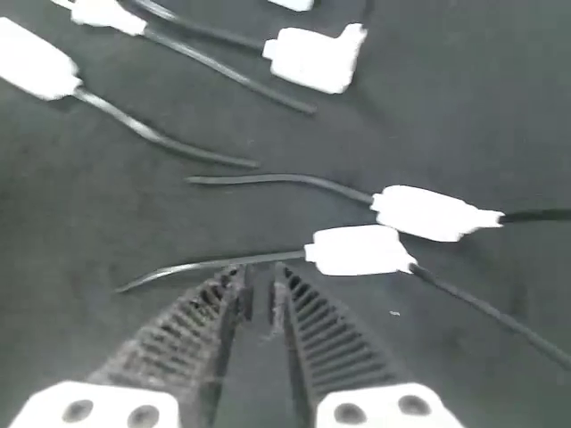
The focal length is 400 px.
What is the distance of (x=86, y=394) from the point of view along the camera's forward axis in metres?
0.075

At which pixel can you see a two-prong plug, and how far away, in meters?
(103,14), 0.267 meters

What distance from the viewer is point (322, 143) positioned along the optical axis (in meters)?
0.279

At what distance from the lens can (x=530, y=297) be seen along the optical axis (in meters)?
0.290

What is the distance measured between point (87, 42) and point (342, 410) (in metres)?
0.279

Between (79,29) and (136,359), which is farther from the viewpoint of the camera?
(79,29)

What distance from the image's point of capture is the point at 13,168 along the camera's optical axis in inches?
10.34

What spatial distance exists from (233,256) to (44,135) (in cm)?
14.6

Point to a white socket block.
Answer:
(36, 62)

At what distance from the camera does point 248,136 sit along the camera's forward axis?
0.903ft

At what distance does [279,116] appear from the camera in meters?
0.277

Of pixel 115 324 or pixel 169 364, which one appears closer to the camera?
pixel 169 364

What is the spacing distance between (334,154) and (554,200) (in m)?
0.163

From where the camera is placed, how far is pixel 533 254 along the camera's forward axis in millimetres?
290

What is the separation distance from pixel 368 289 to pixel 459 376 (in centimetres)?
9.0

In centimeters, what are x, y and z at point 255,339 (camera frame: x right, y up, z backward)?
(-1.7, -8.8, -27.2)

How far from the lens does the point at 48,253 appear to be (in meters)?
0.264

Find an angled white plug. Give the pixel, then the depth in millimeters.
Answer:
(314, 59), 273 millimeters

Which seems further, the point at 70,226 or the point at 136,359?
the point at 70,226

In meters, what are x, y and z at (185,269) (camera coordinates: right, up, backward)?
(-0.063, -0.041, -0.270)
